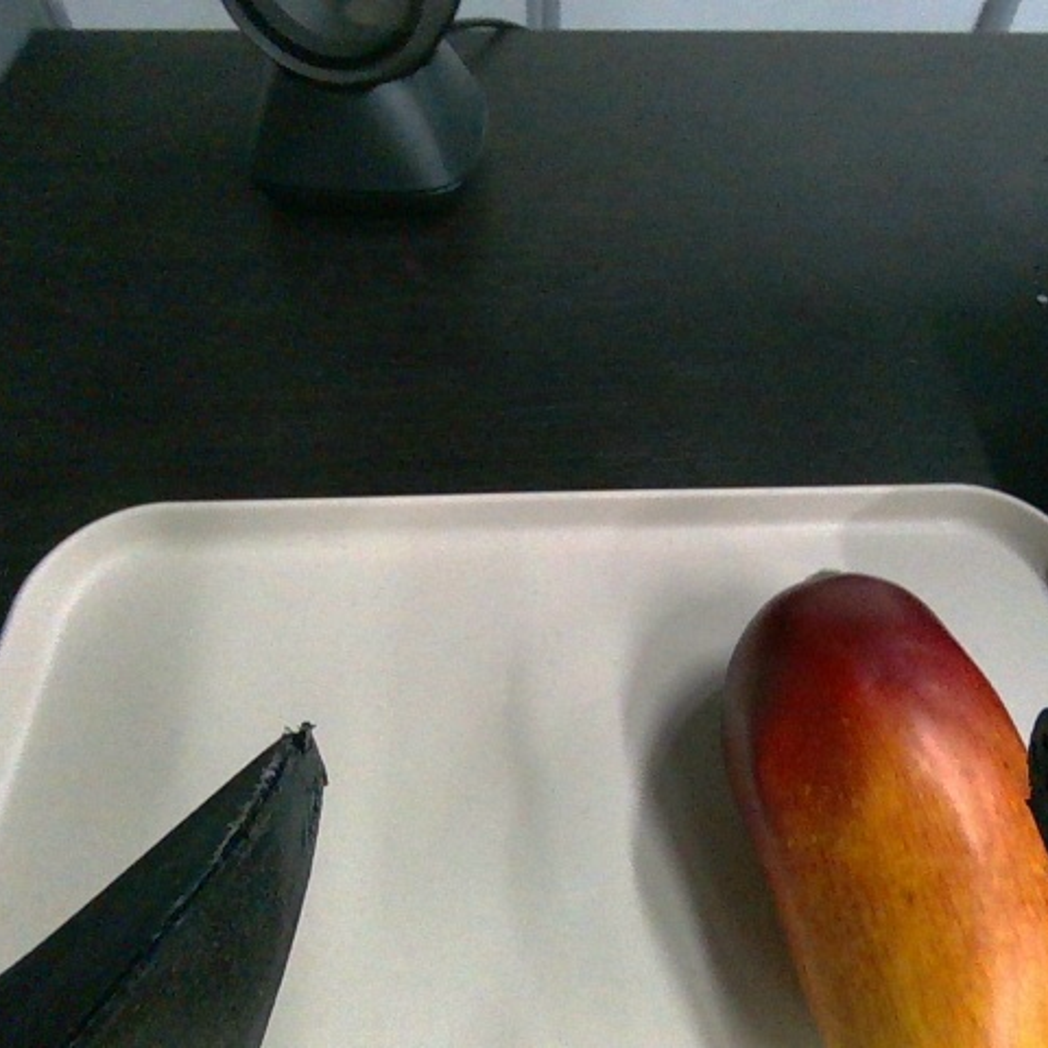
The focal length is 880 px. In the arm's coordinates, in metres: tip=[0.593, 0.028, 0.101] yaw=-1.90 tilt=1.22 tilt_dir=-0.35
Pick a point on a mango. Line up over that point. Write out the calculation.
Mango: pixel (900, 811)
Spot straight below the gripper: (622, 980)
Error right in the image ≈ 0.047 m
Error up in the image ≈ 0.014 m
Image right, in the arm's axes = (cos(yaw), sin(yaw)) = (cos(-1.90), sin(-1.90)) = (-0.323, -0.946)
Image up, in the arm's axes = (-sin(yaw), cos(yaw)) = (0.946, -0.323)
Move = error right × image right + error up × image up = 0.047 × (-0.323, -0.946) + 0.014 × (0.946, -0.323) = (-0.002, -0.049) m
Goal = tip + move = (0.593, 0.028) + (-0.002, -0.049) = (0.591, -0.021) m
Distance to move = √((-0.002)² + (-0.049)²) = 0.049 m
Lined up to begin with (within 0.02 m)? 0.049 ≥ 0.02, so no
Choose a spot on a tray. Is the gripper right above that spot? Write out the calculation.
Tray: pixel (422, 634)
Spot straight below the gripper: (622, 980)
Error right in the image ≈ -0.052 m
Error up in the image ≈ 0.087 m
Image right, in the arm's axes = (cos(yaw), sin(yaw)) = (cos(-1.90), sin(-1.90)) = (-0.323, -0.946)
Image up, in the arm's axes = (-sin(yaw), cos(yaw)) = (0.946, -0.323)
Move = error right × image right + error up × image up = -0.052 × (-0.323, -0.946) + 0.087 × (0.946, -0.323) = (0.099, 0.021) m
Goal = tip + move = (0.593, 0.028) + (0.099, 0.021) = (0.692, 0.049) m
Distance to move = √(0.099² + 0.021²) = 0.101 m
Lined up (within 0.02 m)? 0.101 ≥ 0.02, so no
